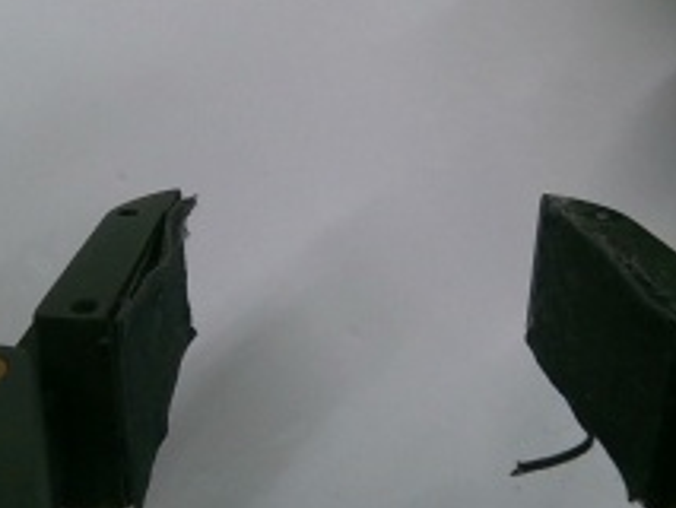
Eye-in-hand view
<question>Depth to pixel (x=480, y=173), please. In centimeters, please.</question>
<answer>17.3 centimeters, roughly.</answer>
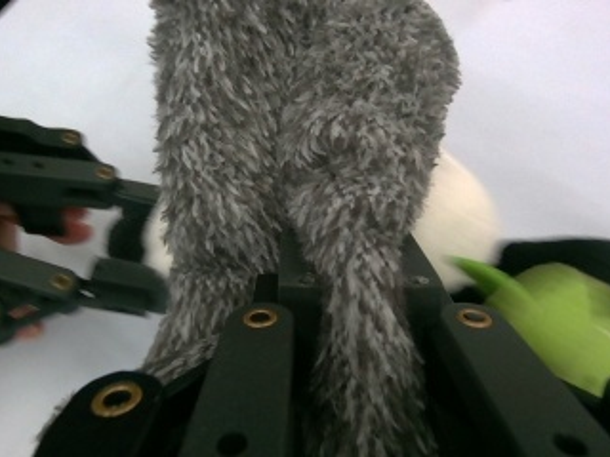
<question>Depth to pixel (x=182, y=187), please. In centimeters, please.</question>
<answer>9.8 centimeters, roughly.</answer>
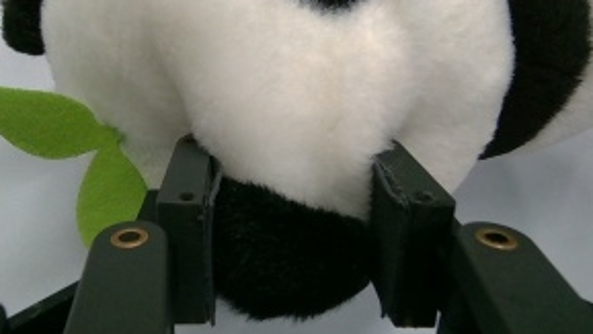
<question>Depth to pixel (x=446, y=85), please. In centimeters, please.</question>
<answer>11.6 centimeters, roughly.</answer>
